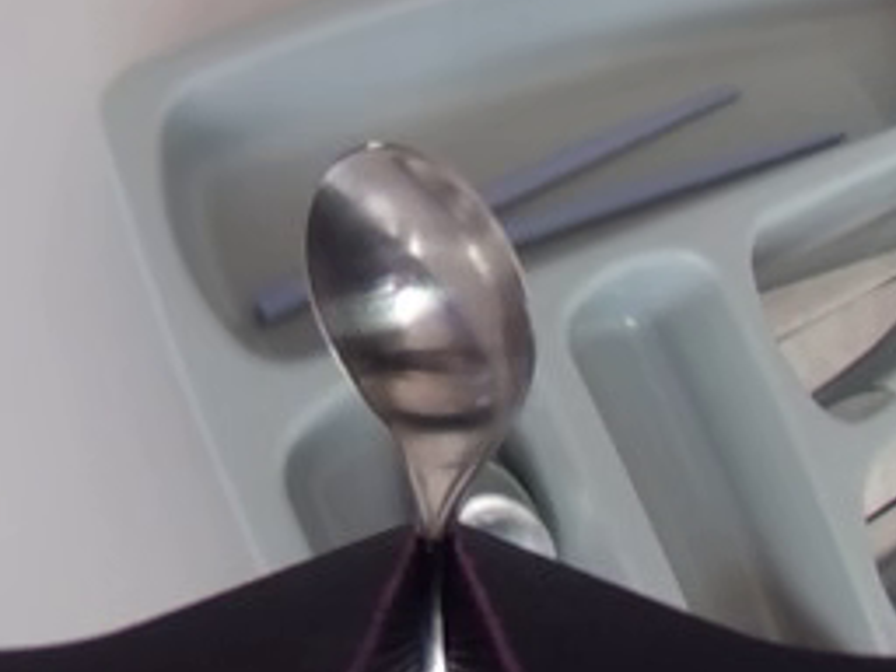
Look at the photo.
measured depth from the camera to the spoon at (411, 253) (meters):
0.09
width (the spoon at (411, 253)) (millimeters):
25
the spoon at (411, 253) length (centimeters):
4
